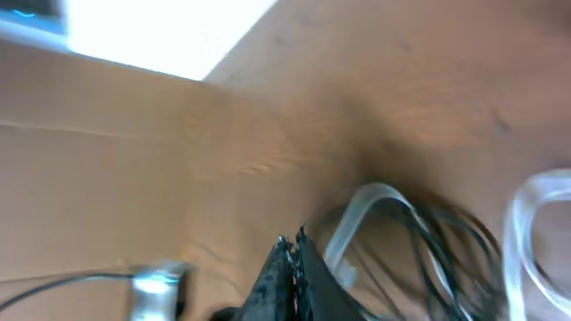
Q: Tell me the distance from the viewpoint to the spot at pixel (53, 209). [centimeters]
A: 75.3 centimeters
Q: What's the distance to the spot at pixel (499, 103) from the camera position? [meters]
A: 0.233 meters
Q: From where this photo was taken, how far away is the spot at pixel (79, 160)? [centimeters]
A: 79.3 centimeters
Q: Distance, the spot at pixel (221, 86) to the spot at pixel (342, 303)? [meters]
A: 0.800 meters
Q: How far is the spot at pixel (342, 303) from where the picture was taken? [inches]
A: 2.4 inches
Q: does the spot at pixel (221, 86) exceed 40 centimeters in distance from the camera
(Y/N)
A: Y
